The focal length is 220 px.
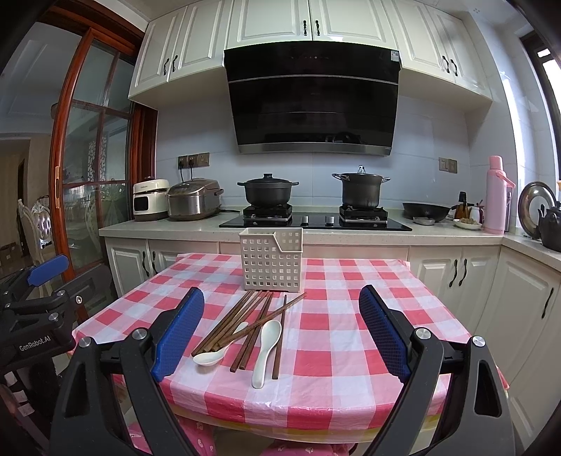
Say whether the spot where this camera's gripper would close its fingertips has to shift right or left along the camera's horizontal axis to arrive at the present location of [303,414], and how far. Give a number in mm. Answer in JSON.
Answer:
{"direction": "right", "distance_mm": 26}

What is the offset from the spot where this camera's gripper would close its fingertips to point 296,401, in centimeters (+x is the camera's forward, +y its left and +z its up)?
(8.7, -1.8, -18.1)

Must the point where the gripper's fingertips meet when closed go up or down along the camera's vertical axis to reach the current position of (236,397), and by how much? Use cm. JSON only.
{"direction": "down", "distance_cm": 18.2}

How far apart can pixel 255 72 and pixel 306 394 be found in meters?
1.244

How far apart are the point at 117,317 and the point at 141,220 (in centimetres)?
92.2

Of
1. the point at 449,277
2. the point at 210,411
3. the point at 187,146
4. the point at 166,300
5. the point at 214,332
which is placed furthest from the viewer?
the point at 187,146

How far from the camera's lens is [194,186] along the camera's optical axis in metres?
1.044

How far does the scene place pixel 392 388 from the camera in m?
0.212

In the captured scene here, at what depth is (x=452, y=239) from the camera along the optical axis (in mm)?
678

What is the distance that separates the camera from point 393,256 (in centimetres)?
73.9

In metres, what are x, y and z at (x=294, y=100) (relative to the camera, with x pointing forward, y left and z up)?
(0.988, -0.066, 0.690)

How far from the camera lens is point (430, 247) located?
71.7 centimetres

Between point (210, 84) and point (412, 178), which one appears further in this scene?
point (412, 178)

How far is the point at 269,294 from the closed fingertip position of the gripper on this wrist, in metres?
0.400

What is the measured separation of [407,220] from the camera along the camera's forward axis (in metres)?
1.037

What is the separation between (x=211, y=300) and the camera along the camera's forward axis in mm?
480

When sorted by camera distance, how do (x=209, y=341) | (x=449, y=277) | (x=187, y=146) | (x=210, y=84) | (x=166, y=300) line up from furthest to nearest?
(x=187, y=146) > (x=210, y=84) > (x=449, y=277) > (x=166, y=300) > (x=209, y=341)

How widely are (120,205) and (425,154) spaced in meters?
2.272

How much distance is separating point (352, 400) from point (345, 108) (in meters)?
1.195

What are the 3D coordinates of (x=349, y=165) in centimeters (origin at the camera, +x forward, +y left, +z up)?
(125.1, -41.5, 41.1)

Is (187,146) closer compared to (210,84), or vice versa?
(210,84)

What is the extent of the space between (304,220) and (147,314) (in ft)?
2.144

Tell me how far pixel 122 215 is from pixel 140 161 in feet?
1.451

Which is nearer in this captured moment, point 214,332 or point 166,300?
point 214,332

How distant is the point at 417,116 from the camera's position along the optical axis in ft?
3.617

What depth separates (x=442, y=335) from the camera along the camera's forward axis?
294mm

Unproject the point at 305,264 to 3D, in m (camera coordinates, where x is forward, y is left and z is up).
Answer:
(0.720, -0.080, -0.110)
